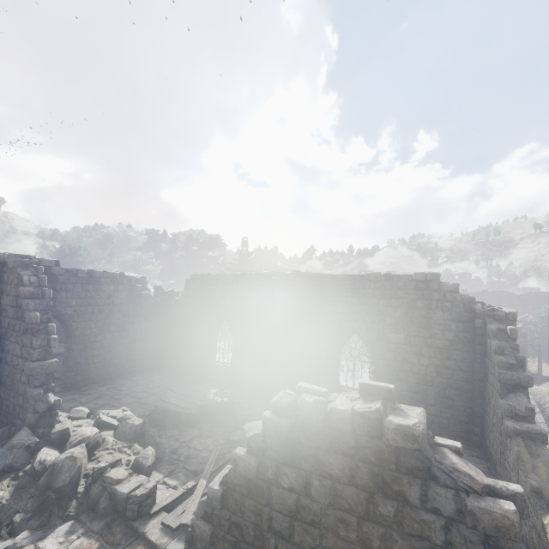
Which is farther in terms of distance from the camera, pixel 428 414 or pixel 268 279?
pixel 268 279

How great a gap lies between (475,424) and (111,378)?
1899 centimetres

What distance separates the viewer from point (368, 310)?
1354 centimetres

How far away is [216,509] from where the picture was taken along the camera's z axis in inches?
214

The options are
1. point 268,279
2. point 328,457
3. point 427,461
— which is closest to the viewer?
point 427,461

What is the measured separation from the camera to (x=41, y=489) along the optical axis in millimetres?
7184

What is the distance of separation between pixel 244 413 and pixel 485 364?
10.4 meters

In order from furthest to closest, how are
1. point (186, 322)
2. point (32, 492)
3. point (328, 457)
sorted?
point (186, 322)
point (32, 492)
point (328, 457)

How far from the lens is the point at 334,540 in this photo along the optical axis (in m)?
4.38

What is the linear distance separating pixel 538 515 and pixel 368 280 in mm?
9238

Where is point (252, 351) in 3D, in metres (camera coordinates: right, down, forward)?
(-1.31, 4.61, 16.47)

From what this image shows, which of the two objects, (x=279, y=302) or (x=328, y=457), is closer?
(x=328, y=457)

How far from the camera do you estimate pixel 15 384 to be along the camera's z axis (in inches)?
382

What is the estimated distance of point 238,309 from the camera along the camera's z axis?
1708 centimetres

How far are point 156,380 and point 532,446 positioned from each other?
17326 millimetres

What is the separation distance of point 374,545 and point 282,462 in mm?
1709

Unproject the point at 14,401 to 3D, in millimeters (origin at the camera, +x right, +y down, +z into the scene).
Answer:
(-9173, 4488, 9672)

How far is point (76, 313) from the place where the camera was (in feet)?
49.5

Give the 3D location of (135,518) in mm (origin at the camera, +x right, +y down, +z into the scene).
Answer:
(-3368, 5897, 6633)

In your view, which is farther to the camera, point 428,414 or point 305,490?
point 428,414

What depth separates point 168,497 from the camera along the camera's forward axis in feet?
24.2

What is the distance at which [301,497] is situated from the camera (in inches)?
184

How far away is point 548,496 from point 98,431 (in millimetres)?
12034
